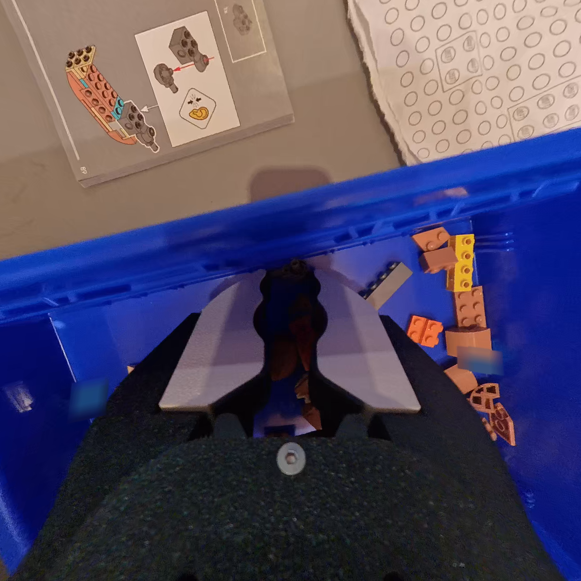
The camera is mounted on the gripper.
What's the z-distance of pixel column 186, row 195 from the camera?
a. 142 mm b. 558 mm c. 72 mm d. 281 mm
a
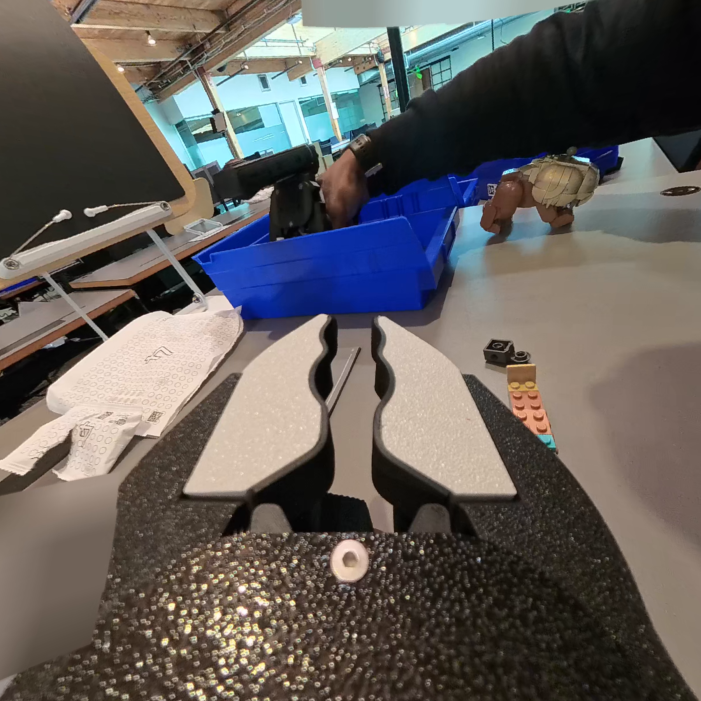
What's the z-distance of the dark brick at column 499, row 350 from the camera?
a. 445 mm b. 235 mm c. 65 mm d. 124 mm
b
